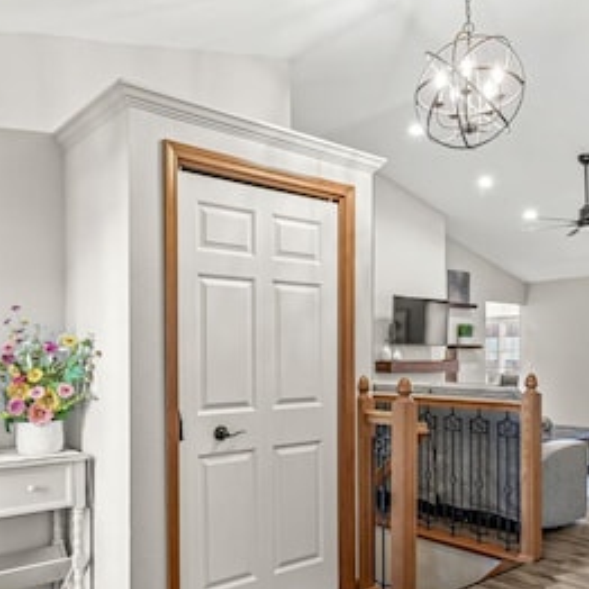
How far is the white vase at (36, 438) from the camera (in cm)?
279.5
